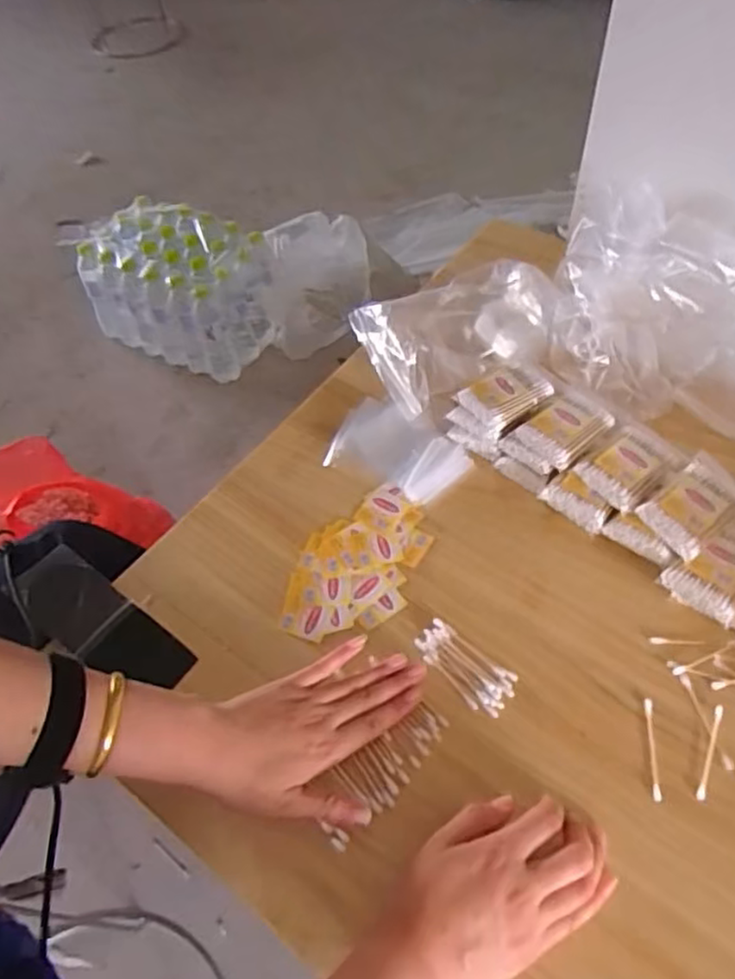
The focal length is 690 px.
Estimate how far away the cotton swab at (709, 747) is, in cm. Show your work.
Edge pixels: (720, 704), (699, 802)
Physical size ≈ 7.2 cm
Size in the image = √((720 − 699)² + (802 − 704)²) = 100 px
Distance = focal length × physical size / size in the image = 690 × 7.2 / 100 = 49.7 cm
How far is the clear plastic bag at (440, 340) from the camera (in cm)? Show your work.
Edge pixels: (375, 370), (551, 281)
Physical size ≈ 21.4 cm
Size in the image = √((551 − 375)² + (370 − 281)²) = 197 px
Distance = focal length × physical size / size in the image = 690 × 21.4 / 197 = 75.0 cm
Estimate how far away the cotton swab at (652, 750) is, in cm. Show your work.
Edge pixels: (647, 697), (657, 804)
Physical size ≈ 7.8 cm
Size in the image = √((657 − 647)² + (804 − 697)²) = 107 px
Distance = focal length × physical size / size in the image = 690 × 7.8 / 107 = 50.3 cm
